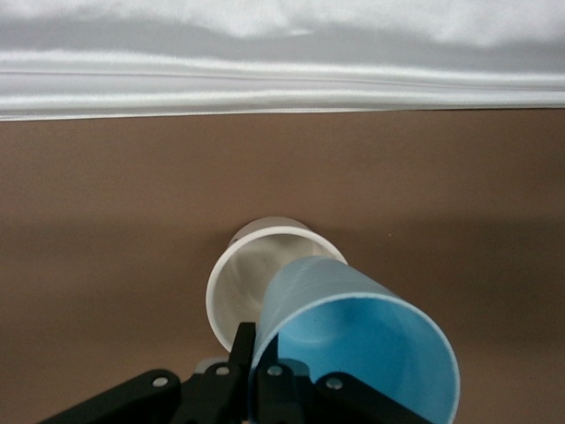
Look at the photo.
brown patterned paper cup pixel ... not in frame
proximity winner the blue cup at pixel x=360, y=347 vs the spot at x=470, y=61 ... blue cup at pixel x=360, y=347
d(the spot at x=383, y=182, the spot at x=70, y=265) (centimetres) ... 27
